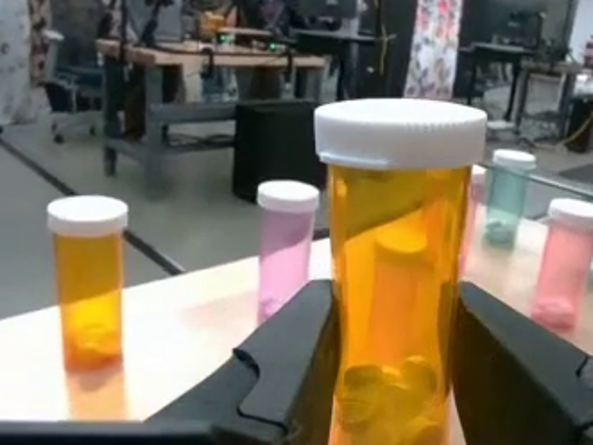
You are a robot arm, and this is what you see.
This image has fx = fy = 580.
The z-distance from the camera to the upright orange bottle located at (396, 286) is 0.091 m.
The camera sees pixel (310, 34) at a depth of 3.657 m.
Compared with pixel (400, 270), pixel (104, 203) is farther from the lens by 0.133 m.
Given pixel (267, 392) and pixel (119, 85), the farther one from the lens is pixel (119, 85).
